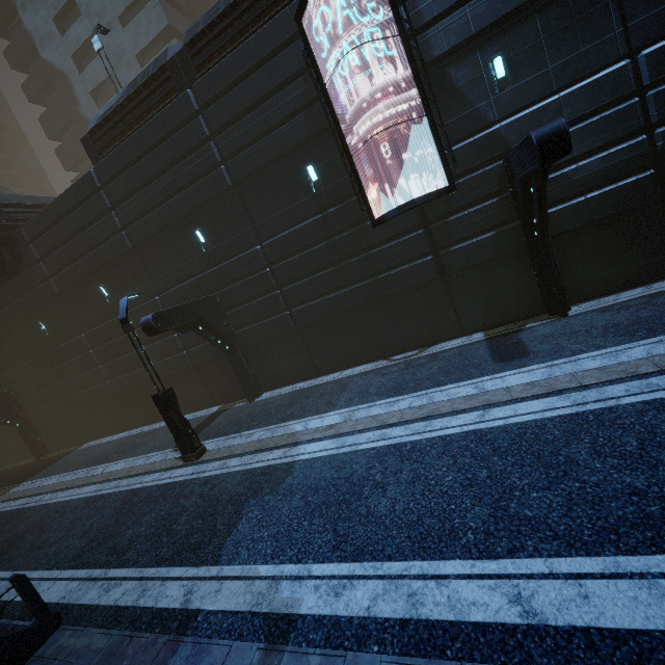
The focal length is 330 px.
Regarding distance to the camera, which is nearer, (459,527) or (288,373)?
(459,527)

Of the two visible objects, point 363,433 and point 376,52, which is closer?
point 363,433

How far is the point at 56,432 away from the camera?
2164 centimetres

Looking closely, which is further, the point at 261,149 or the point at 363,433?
the point at 261,149

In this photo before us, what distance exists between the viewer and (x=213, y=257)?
14062 mm

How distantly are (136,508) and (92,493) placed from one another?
4071 millimetres

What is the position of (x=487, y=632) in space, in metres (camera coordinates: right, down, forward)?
(1.58, 3.05, 3.38)

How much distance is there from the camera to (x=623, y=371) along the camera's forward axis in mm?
6402

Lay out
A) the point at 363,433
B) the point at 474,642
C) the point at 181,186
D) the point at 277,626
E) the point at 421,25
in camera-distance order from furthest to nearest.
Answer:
the point at 181,186 → the point at 421,25 → the point at 363,433 → the point at 277,626 → the point at 474,642

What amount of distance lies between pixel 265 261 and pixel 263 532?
31.8 ft

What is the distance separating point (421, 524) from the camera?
496cm

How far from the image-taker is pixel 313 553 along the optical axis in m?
5.25

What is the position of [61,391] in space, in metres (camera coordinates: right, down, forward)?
(-16.09, 3.49, 19.77)

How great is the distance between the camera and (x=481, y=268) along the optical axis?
11.1 m

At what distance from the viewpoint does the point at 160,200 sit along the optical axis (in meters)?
13.8

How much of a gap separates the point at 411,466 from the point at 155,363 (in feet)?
48.6

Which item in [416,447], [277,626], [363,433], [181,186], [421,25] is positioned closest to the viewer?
[277,626]

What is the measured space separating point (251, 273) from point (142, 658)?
11474mm

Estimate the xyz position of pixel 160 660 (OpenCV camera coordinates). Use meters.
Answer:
(-2.35, 4.49, 4.55)

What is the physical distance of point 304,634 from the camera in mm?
4102

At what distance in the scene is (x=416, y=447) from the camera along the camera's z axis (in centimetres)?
679

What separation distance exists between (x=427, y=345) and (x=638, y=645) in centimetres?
989

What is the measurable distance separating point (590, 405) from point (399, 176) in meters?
8.38
